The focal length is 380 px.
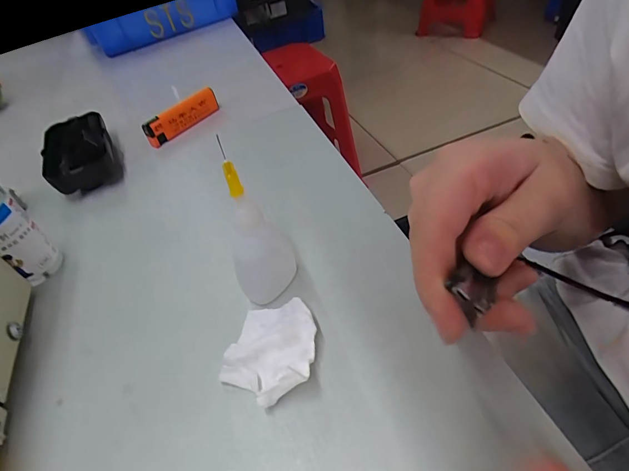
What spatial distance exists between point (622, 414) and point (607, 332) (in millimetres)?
60

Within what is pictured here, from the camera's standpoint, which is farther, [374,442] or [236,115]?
[236,115]

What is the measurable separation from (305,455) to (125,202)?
0.241 m

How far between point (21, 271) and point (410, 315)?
241mm

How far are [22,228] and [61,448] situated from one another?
0.136 m

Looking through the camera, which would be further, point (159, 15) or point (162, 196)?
point (159, 15)

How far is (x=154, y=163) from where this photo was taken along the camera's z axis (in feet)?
1.144

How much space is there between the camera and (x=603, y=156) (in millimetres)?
267

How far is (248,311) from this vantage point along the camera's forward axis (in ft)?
0.701

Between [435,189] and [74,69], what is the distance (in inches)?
26.72

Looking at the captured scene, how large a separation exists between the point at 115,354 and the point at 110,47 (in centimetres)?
51.8

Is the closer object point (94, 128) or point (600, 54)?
point (600, 54)

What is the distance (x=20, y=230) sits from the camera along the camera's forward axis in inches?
9.34

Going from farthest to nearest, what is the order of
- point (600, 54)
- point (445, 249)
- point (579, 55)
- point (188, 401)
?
point (579, 55), point (600, 54), point (188, 401), point (445, 249)

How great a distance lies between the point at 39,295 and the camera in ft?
0.836

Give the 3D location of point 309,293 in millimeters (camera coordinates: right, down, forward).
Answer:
(-3, 33, 217)

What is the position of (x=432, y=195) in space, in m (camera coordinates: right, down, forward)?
(0.045, -0.015, 0.147)

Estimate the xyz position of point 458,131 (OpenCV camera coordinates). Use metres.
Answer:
(0.906, -0.651, 2.406)

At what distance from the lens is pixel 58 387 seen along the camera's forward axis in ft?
0.662

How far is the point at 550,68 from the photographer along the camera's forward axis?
300 mm

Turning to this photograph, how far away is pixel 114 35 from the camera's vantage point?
0.531 meters

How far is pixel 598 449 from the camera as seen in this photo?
0.283 metres

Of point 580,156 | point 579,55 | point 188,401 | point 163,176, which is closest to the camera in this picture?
point 188,401
